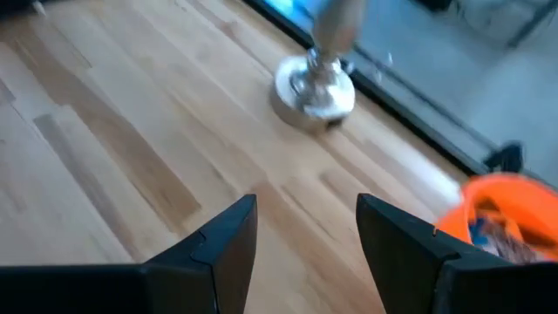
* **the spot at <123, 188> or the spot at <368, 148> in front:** the spot at <123, 188>
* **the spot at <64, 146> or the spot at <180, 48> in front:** the spot at <64, 146>
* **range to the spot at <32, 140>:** 33.8 centimetres
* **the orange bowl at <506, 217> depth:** 32.3 centimetres
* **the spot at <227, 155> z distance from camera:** 37.5 centimetres
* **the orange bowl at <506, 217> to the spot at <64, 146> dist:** 53.1 centimetres
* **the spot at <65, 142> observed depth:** 34.5 centimetres
